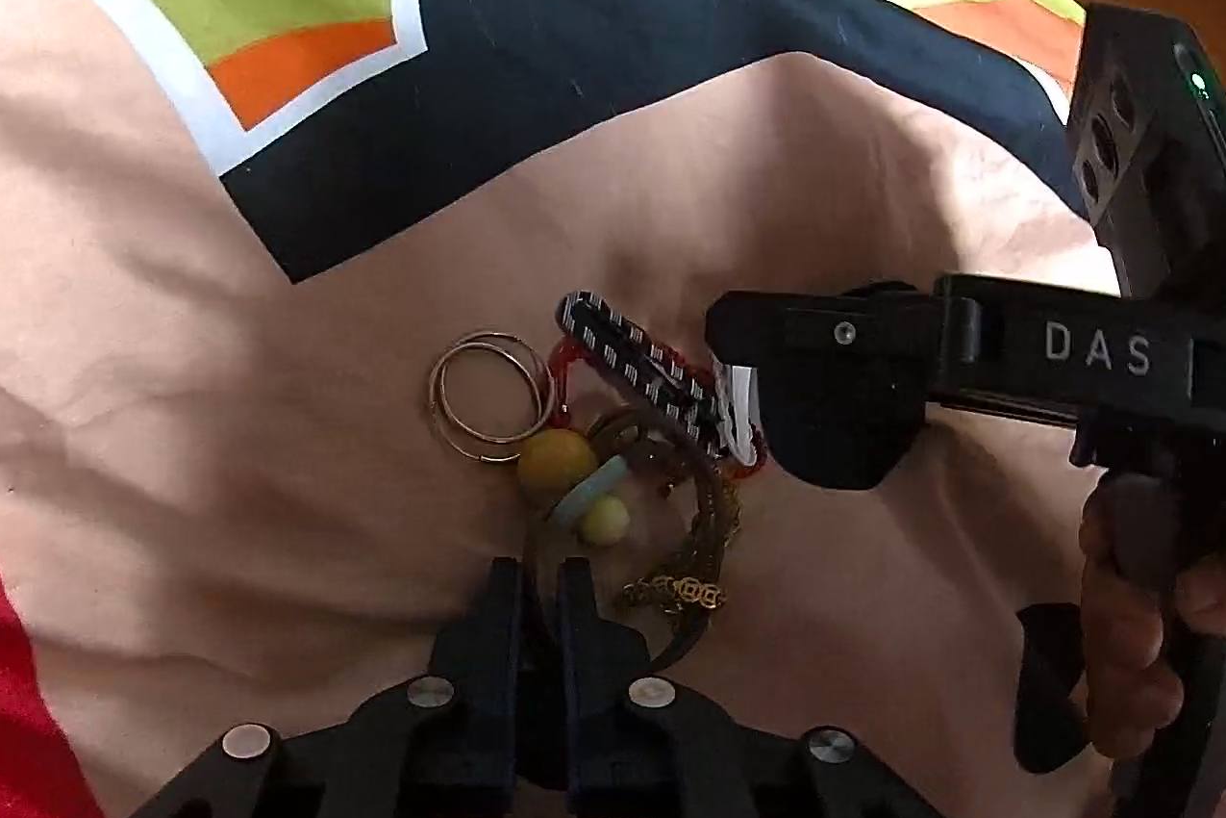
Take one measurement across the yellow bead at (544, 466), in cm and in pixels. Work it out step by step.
Real size ≈ 1.7 cm
Edges: (520, 481), (587, 441)
Size in the image = √((587 - 520)² + (481 - 441)²) = 78 px
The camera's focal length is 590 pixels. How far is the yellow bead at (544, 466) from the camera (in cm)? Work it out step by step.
Distance = focal length · real size / size in the image = 590 · 1.7 / 78 = 12.9 cm
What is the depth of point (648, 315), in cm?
15.4
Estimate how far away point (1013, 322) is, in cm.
6.8
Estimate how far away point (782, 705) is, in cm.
11.2
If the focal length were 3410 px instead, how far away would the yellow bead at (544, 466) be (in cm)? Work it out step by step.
Distance = focal length · real size / size in the image = 3410 · 1.7 / 78 = 74.3 cm
